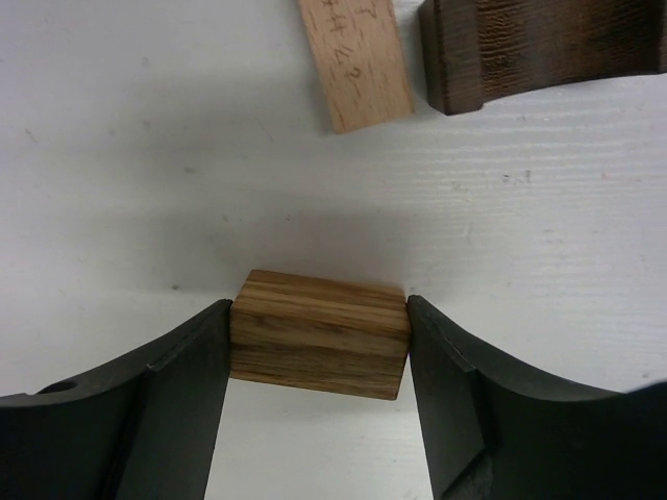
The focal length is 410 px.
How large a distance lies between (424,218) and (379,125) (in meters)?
0.036

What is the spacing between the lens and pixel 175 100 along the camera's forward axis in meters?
0.135

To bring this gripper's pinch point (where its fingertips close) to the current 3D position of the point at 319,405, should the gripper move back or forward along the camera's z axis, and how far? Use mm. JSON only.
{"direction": "forward", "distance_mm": 35}

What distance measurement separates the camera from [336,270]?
6.16 inches

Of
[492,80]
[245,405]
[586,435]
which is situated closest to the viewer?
[586,435]

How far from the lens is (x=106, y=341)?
0.581ft

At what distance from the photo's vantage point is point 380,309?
14.1 cm

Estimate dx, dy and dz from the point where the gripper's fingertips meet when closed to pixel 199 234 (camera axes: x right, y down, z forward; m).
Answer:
(-0.046, -0.026, 0.005)

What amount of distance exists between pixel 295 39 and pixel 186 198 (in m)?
0.066

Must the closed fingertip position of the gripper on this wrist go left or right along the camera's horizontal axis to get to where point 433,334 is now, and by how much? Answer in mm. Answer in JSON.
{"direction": "right", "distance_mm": 30}

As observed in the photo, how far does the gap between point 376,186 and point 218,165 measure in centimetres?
5.6

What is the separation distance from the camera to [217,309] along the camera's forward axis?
0.129 meters

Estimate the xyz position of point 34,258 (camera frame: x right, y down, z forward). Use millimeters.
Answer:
(-120, 2, 163)

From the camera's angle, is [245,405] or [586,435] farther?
[245,405]

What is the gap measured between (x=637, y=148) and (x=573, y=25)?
51 millimetres

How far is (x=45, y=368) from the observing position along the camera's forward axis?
185 mm

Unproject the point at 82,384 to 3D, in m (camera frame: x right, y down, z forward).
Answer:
(-0.046, 0.024, 0.074)

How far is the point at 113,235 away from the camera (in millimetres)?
156

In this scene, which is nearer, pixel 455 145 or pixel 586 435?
pixel 586 435

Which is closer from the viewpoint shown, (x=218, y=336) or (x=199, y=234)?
(x=218, y=336)

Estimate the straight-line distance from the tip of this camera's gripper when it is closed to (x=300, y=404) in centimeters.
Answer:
6.1

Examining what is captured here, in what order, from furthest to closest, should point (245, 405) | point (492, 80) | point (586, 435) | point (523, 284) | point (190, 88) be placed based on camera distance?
point (245, 405) → point (523, 284) → point (190, 88) → point (492, 80) → point (586, 435)

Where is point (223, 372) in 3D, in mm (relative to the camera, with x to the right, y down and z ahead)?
(-35, 37, 129)

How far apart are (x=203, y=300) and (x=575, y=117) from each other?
148 millimetres

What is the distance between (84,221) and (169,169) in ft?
0.137

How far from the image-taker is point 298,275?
157mm

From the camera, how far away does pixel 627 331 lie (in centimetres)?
15.9
